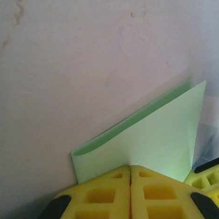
sideways and up-down fingertip shift to the paper @ column 159, row 134	right: 1.8 cm, up: 0.8 cm
fingers to the paper @ column 159, row 134 forward along the tool axis	2.3 cm
